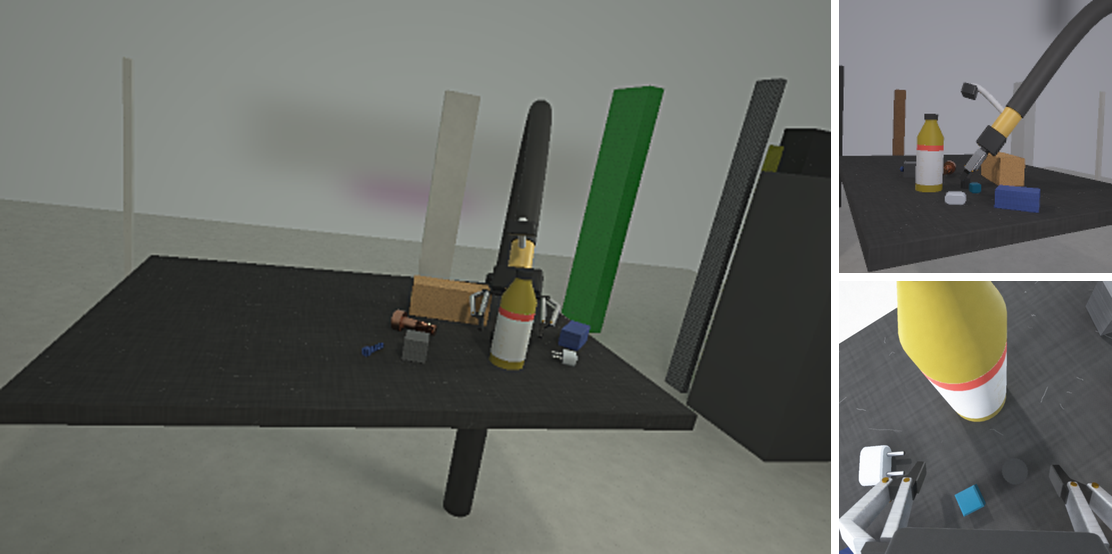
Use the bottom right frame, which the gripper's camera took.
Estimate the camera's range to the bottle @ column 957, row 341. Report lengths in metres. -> 0.092 m.
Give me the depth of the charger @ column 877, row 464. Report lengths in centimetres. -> 19.8 cm.
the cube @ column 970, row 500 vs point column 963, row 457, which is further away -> Point column 963, row 457.
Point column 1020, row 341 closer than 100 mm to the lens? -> No.
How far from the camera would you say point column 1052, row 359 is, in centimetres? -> 21.9 cm.
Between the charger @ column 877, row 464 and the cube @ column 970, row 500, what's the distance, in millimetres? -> 94 mm.
